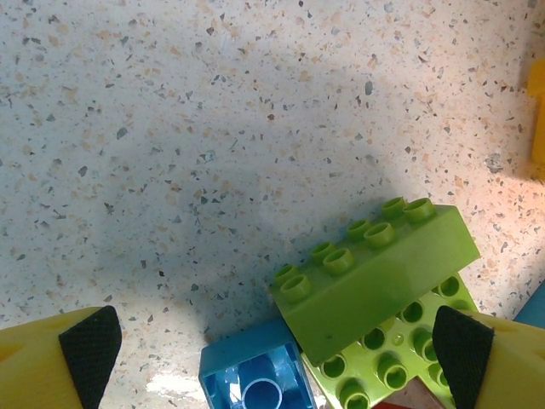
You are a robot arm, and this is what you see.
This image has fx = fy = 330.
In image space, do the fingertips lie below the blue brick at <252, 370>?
No.
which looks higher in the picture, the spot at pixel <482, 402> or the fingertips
The fingertips.
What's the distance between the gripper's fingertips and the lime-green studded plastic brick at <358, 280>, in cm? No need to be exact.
3 cm.
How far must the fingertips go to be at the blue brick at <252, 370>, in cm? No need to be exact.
3 cm.
